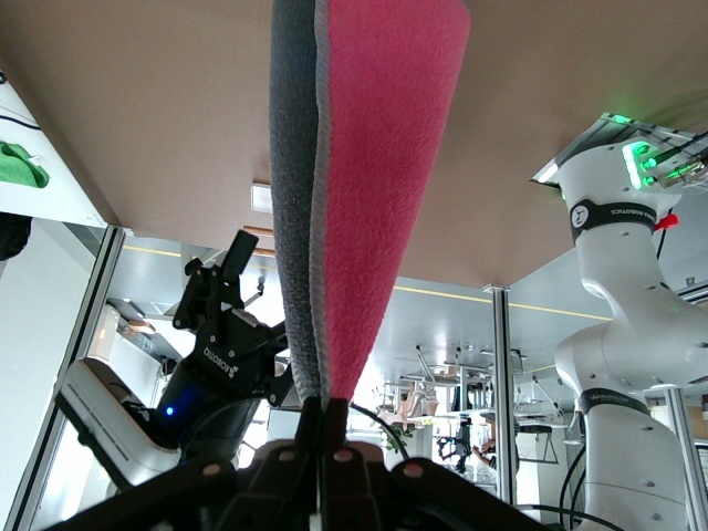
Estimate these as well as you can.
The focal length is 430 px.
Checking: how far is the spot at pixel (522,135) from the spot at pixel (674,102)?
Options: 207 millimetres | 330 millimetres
207 millimetres
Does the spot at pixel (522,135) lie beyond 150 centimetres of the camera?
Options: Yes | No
No
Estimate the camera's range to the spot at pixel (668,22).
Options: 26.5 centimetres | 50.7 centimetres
50.7 centimetres
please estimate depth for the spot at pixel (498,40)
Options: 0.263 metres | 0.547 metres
0.547 metres
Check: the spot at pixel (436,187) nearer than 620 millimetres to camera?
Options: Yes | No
No
